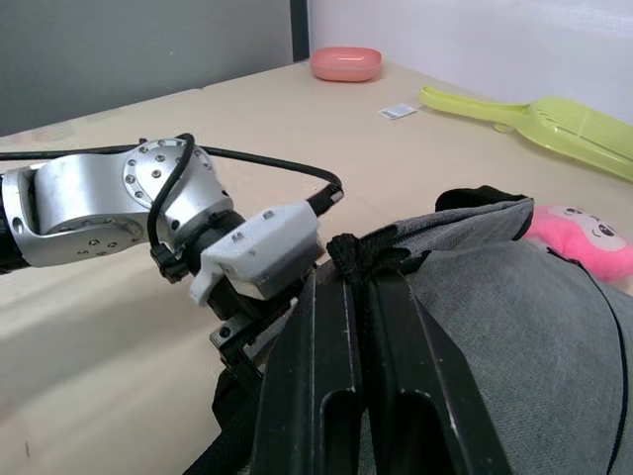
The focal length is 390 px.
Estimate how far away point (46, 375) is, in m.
0.276
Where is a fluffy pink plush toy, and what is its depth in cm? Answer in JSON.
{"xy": [575, 233], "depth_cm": 32.9}
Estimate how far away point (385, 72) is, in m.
0.752
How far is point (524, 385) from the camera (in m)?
0.111
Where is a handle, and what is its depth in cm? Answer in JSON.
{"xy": [508, 114], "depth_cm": 56.1}
